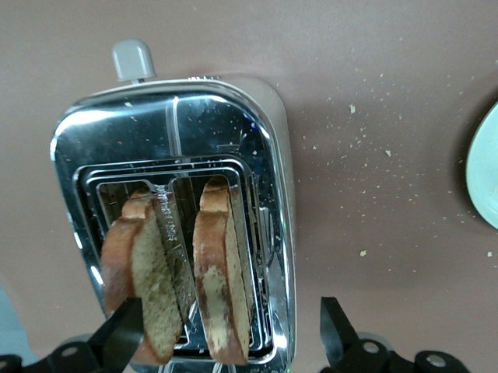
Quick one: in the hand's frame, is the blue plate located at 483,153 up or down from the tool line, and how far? Up by 87 mm
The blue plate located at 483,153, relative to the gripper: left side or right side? Right
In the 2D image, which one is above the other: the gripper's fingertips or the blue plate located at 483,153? The blue plate located at 483,153
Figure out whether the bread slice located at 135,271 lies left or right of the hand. Left
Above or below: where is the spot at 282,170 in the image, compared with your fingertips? Above
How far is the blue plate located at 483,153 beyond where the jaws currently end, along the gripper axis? 165 mm
